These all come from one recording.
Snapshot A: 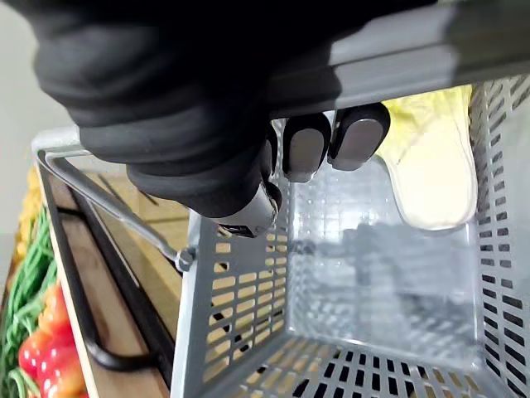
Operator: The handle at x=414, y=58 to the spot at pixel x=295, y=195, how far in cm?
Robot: 27.5
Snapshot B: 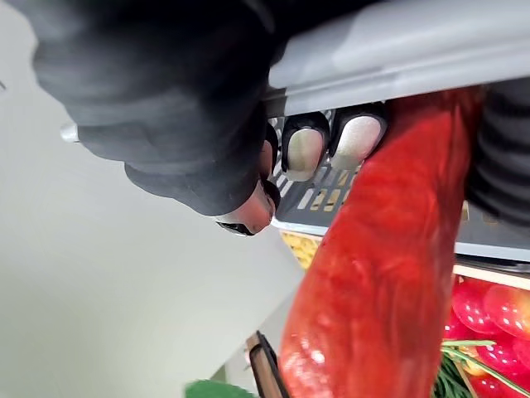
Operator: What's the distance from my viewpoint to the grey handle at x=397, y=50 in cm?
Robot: 5.3
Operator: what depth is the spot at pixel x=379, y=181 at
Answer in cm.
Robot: 8.8
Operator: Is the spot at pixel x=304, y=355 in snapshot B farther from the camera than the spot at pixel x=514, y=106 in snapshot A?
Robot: no
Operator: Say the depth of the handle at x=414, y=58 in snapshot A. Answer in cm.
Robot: 5.8
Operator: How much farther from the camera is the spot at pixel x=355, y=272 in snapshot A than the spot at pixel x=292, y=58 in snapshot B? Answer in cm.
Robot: 23.5
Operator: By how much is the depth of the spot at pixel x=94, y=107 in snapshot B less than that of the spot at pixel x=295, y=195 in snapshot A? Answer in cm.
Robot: 27.8
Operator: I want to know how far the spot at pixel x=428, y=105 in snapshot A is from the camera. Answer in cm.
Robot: 24.7
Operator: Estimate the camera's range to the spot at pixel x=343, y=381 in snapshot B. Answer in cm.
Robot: 6.8
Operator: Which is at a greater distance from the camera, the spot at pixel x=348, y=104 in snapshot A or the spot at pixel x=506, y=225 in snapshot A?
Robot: spot at pixel x=506, y=225 in snapshot A
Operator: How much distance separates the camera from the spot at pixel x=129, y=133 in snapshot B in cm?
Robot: 6.1
